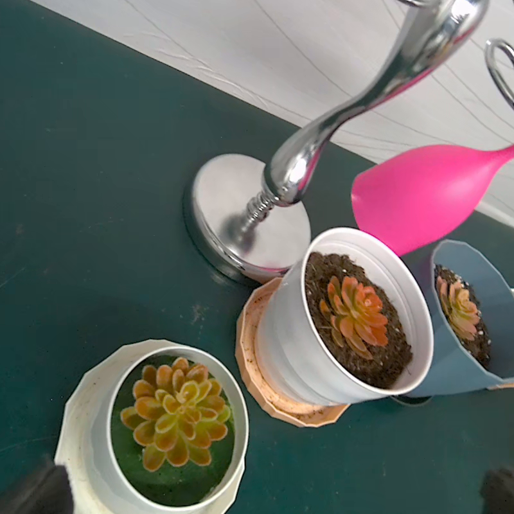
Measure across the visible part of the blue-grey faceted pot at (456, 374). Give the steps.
Actual size ≈ 14.2 cm
Edges: (466, 243), (469, 391)
Size in the image = √((469 - 466)² + (391 - 243)²) = 148 px
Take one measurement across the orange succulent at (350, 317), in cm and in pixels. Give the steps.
Actual size ≈ 4.3 cm
Edges: (332, 326), (382, 304)
Size in the image = √((382 - 332)² + (326 - 304)²) = 55 px
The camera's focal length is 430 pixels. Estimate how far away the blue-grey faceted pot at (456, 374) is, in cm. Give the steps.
Depth = focal length × actual size / size in the image = 430 × 14.2 / 148 = 41.3 cm
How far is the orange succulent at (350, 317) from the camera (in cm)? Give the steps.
Depth = focal length × actual size / size in the image = 430 × 4.3 / 55 = 33.6 cm
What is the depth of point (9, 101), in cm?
39.2
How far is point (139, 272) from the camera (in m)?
0.380
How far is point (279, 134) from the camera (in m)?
0.587
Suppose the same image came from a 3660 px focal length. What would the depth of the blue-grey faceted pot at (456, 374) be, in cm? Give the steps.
Depth = focal length × actual size / size in the image = 3660 × 14.2 / 148 = 351.2 cm
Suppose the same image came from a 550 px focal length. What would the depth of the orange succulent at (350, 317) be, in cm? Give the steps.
Depth = focal length × actual size / size in the image = 550 × 4.3 / 55 = 43.0 cm
